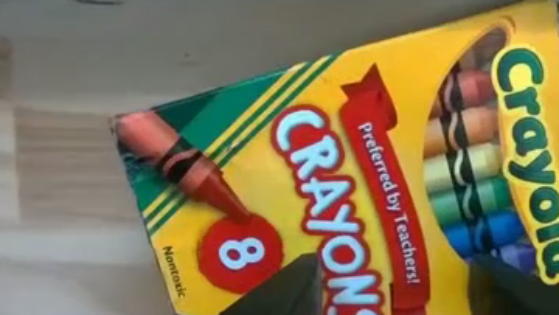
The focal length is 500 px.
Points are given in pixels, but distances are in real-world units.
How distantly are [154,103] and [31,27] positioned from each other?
30mm

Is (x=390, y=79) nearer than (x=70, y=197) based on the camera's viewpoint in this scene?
Yes

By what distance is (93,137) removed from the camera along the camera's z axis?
117 mm

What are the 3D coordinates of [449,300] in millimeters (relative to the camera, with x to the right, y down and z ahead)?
(35, 29, 98)

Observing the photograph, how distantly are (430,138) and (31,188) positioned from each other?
0.09m

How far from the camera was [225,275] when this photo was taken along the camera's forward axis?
0.10 meters

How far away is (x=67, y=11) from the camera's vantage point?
0.12 meters

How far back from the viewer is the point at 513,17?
0.10 m

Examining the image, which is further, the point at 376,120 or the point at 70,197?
the point at 70,197

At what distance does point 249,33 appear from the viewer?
0.11 m

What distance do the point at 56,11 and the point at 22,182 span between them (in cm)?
3.8

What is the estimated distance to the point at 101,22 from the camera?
11.5cm

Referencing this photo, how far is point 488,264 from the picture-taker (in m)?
0.09

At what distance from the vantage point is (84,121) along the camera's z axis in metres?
0.12

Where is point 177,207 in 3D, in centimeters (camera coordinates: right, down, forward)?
(-2.0, 1.0, 10.5)

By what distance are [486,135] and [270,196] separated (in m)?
0.04

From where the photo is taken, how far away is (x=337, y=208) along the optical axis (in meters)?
0.10

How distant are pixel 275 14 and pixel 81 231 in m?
0.06

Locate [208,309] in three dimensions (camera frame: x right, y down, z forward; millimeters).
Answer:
(-14, 32, 106)

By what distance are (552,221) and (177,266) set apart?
0.254 ft

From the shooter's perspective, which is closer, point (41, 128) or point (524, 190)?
point (524, 190)
